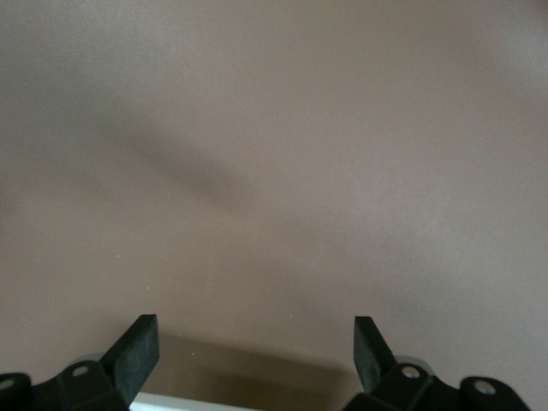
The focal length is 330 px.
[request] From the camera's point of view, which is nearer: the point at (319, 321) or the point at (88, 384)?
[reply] the point at (88, 384)
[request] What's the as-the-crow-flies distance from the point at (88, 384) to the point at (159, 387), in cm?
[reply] 30.0 centimeters
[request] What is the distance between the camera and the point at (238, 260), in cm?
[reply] 32.6 centimeters
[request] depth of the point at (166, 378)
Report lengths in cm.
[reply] 35.1 centimeters
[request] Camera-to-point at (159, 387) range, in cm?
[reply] 35.3 centimeters
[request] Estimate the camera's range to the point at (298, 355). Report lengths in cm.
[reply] 35.3 centimeters
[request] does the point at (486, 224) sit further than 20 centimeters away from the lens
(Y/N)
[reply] Y
